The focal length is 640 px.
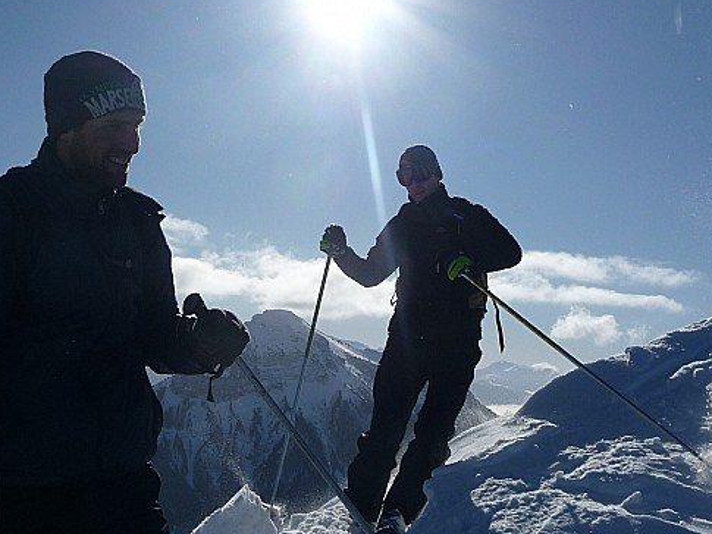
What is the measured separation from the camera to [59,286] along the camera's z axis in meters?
2.68

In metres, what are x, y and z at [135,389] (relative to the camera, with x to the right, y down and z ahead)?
(-1.07, 0.60, 2.98)

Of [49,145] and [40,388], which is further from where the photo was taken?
[49,145]

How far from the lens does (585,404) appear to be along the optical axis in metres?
8.09

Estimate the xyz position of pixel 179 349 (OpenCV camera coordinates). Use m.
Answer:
(-0.96, 0.45, 3.37)

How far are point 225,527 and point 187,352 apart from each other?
4.06 meters

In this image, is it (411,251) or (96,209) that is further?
(411,251)

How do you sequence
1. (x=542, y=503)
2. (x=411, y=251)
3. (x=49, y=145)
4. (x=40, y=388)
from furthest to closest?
(x=411, y=251) → (x=542, y=503) → (x=49, y=145) → (x=40, y=388)

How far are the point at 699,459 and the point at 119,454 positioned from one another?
5.40 metres

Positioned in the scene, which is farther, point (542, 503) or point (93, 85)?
point (542, 503)

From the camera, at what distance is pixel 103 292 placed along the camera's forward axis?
2836mm

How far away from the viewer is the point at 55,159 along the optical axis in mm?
3093

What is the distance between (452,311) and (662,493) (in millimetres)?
2355

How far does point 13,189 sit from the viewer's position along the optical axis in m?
2.73

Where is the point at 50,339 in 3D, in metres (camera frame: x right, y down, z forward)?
(-1.33, 0.31, 2.64)

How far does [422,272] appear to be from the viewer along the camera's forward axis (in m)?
6.50

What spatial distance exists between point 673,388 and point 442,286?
11.1 feet

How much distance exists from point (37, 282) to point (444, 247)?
4.38 meters

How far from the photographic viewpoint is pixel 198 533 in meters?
6.74

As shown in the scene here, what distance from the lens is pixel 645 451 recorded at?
20.9 ft

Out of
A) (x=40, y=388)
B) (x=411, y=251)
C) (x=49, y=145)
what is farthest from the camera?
(x=411, y=251)

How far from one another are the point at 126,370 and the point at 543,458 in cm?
511

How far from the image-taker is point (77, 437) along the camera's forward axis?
2.61 m
